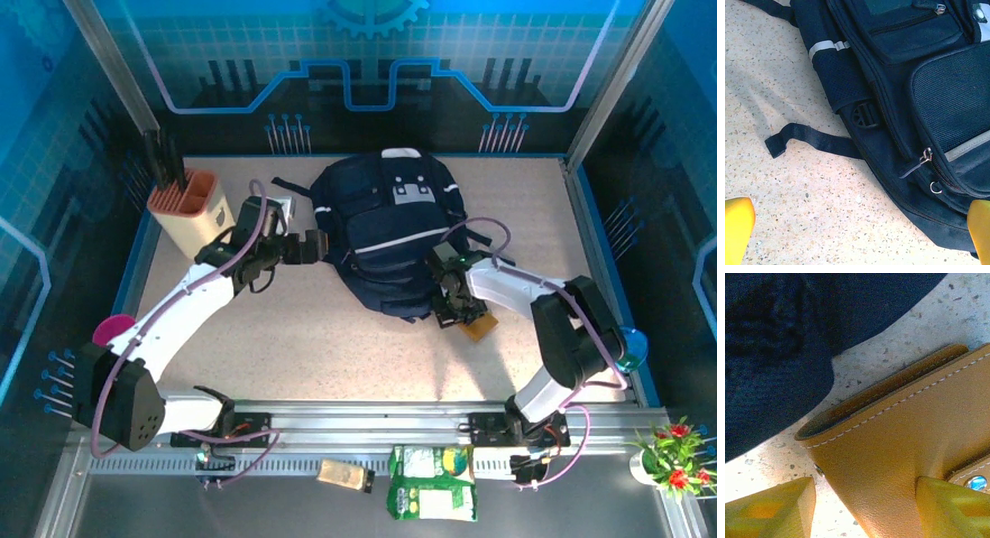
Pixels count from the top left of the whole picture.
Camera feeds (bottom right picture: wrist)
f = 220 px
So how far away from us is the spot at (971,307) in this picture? 7.9cm
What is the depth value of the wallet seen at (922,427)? 8.1cm
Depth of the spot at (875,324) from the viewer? 7.5cm
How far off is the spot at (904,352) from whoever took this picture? 8.2cm
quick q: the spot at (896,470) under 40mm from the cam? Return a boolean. False
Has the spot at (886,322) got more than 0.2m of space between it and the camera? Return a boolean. False
